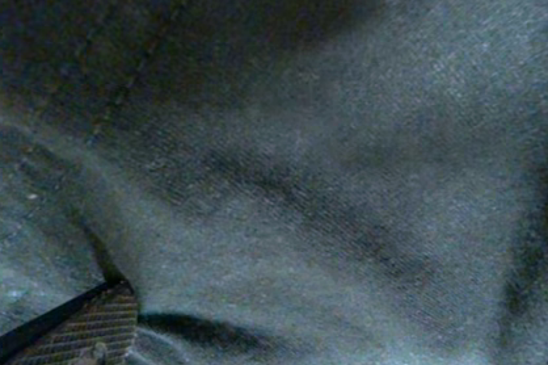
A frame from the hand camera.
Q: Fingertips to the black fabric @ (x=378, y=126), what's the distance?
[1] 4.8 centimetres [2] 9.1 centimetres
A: 1
